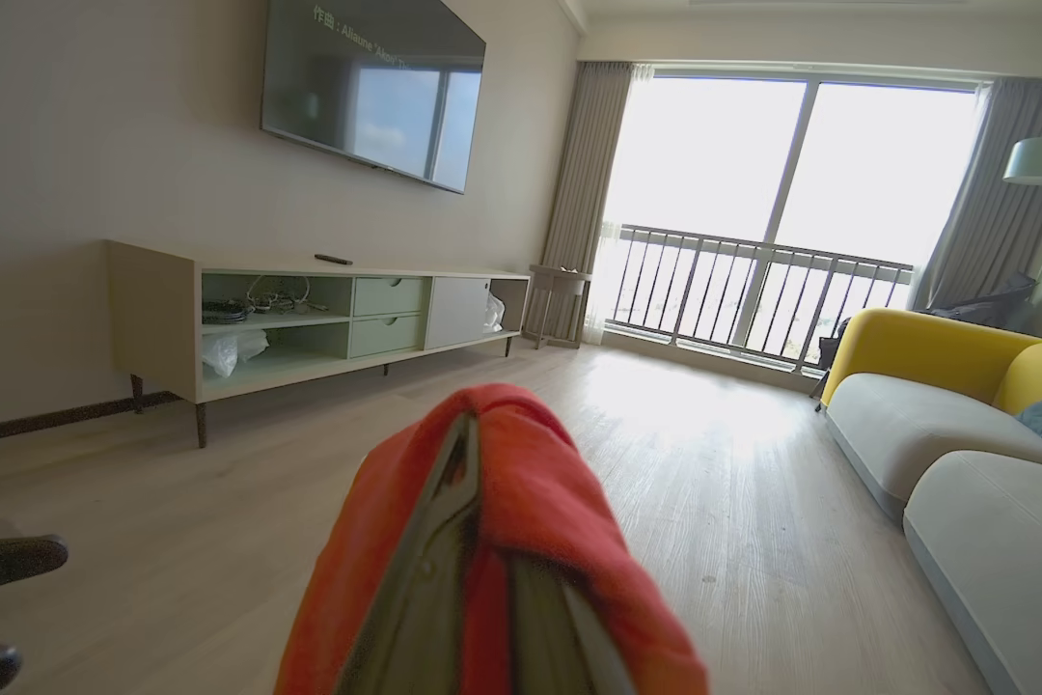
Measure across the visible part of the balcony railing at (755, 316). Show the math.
Actual size ≈ 75.8 cm
Opposite edges: (750, 356), (766, 243)
Size in the image = √((766 − 750)² + (356 − 243)²) = 114 px
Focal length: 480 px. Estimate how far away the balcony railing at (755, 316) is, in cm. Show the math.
Depth = focal length × actual size ÷ size in the image = 480 × 75.8 ÷ 114 = 319.2 cm
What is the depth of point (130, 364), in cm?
132.9
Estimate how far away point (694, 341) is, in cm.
339.0
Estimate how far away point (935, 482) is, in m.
1.237
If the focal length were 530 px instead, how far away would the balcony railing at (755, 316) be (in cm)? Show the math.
Depth = focal length × actual size ÷ size in the image = 530 × 75.8 ÷ 114 = 352.4 cm
